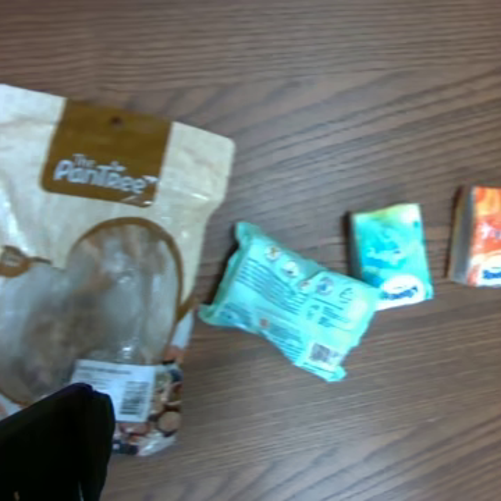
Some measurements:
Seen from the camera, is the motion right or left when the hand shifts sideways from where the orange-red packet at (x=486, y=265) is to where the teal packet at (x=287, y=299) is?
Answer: Left.
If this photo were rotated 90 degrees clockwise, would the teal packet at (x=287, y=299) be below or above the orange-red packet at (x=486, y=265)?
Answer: Above.
